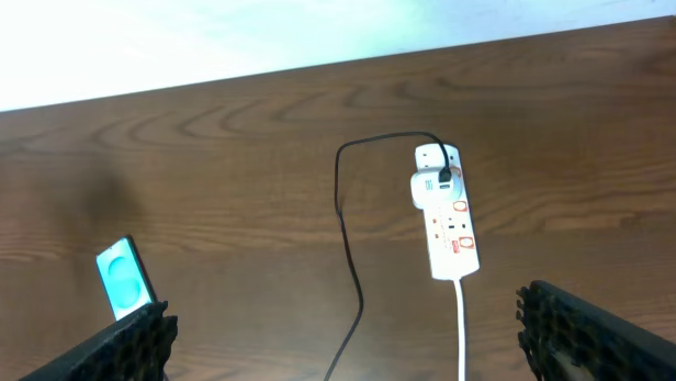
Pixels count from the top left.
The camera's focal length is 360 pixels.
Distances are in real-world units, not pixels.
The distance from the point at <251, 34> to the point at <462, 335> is 0.585 m.
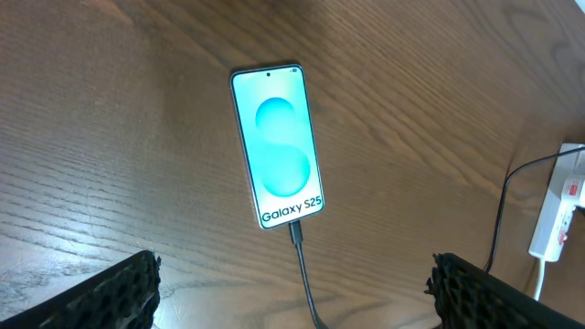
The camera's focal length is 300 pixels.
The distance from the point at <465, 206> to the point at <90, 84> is 0.456 m.
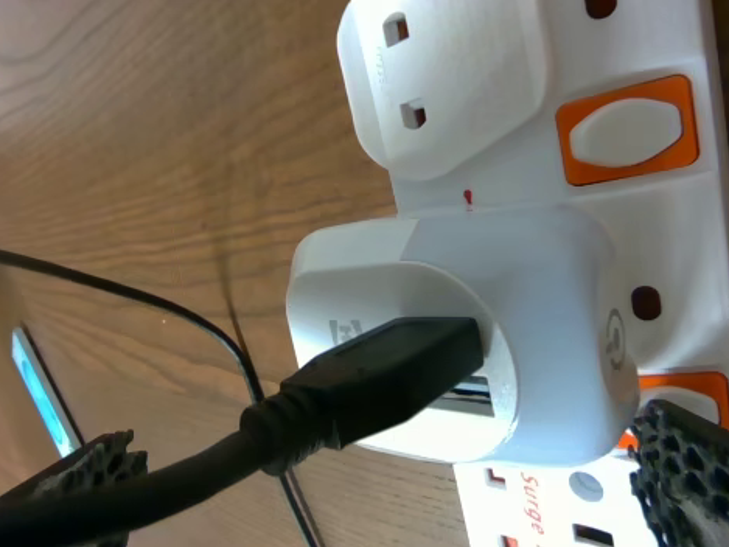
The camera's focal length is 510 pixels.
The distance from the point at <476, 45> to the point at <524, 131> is 0.019 m.
